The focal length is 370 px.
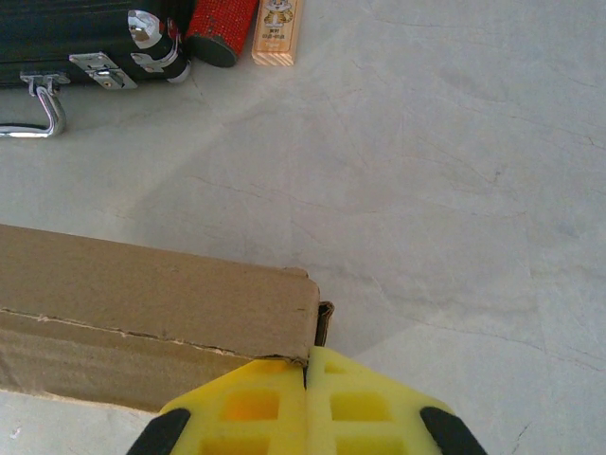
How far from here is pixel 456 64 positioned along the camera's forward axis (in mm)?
256

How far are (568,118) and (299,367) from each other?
0.848 feet

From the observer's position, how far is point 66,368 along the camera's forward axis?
0.106 meters

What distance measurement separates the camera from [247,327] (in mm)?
93

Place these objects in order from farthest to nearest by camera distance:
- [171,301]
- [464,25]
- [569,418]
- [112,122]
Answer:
[112,122] > [464,25] > [569,418] > [171,301]

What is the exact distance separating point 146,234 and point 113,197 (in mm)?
40

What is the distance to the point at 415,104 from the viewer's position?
0.256m

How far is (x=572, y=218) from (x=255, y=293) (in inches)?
8.84

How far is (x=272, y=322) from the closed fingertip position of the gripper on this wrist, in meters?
0.014

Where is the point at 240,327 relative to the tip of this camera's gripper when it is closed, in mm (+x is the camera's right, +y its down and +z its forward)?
(-16, -10, 0)

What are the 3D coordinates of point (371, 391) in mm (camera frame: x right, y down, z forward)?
(14, 31, 71)

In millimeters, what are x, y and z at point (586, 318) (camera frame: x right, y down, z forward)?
(173, 54, 221)

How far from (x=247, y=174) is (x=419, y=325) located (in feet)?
0.504

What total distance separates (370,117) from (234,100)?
0.331ft

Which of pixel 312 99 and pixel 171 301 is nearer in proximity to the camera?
pixel 171 301

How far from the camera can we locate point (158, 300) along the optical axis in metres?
0.101

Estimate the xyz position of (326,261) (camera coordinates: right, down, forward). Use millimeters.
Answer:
(18, 21, 248)

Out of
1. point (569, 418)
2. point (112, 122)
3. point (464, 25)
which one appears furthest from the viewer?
point (112, 122)

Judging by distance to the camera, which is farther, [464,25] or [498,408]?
[464,25]

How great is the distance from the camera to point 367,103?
261 millimetres

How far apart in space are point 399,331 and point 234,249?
0.122m

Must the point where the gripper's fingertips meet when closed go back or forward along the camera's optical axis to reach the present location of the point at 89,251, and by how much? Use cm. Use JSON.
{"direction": "forward", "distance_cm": 2.6}

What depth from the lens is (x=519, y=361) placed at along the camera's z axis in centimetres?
22.3

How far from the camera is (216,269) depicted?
113 mm

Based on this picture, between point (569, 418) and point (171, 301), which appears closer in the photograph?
point (171, 301)

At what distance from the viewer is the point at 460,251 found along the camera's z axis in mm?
237

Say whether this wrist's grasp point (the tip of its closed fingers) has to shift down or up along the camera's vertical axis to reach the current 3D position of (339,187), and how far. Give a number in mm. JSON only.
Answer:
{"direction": "up", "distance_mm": 63}
